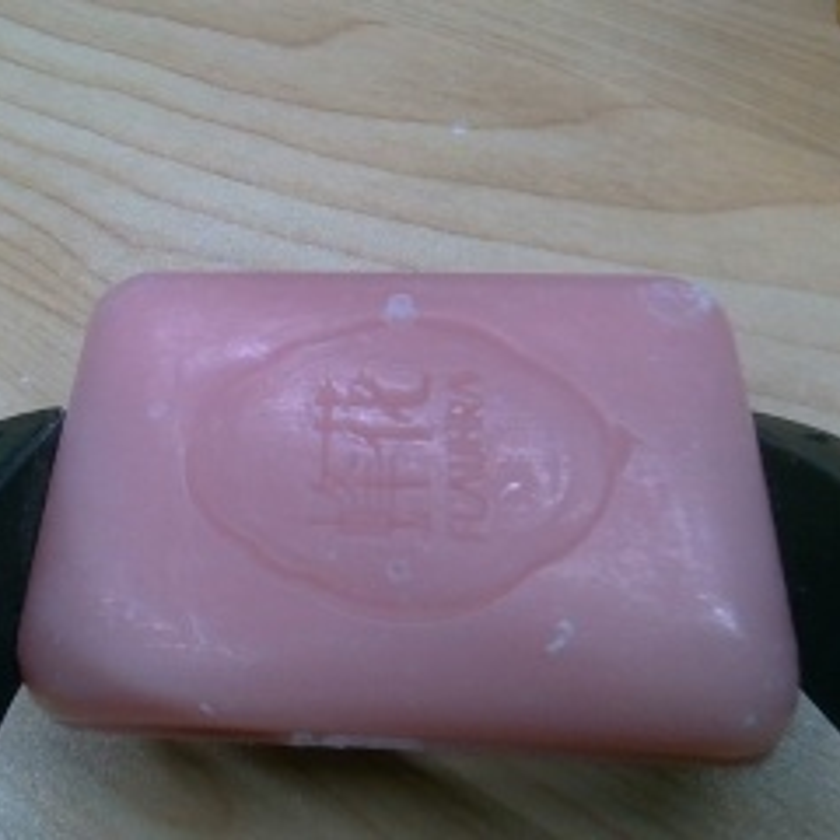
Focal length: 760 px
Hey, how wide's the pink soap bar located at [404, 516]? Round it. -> 5 centimeters.
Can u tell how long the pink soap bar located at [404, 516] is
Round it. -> 7 centimeters.
